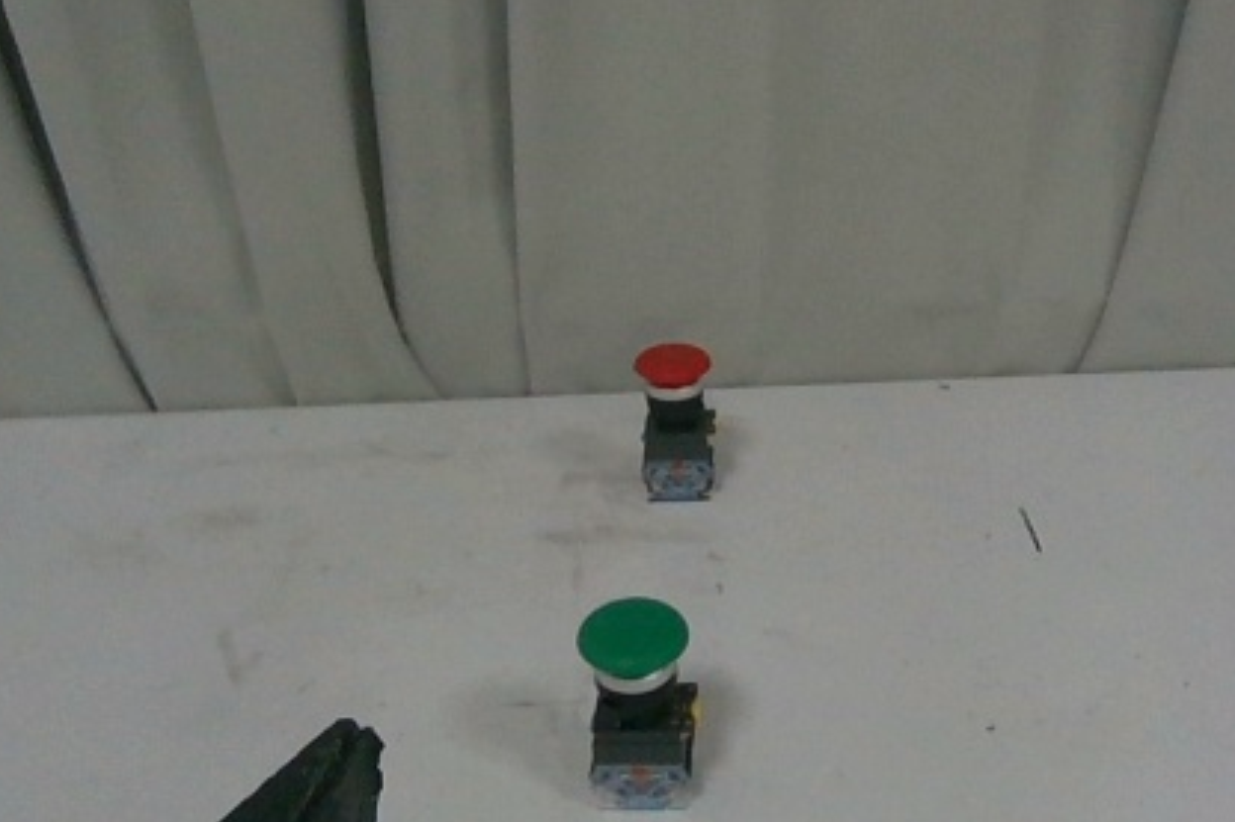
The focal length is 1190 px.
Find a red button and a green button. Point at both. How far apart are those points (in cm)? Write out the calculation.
Red button: pixel (672, 363), depth ≈ 58.5 cm
Green button: pixel (633, 639), depth ≈ 40.2 cm
Difference in the image plane ≈ 10.9 cm
Depth difference = 58.5 − 40.2 = 18.3 cm
Distance = √(difference in the image plane² + depth difference²) = √(10.9² + 18.3²) = 21.3 cm
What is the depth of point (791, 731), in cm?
46.9
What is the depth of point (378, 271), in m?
0.65
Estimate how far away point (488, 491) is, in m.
0.63
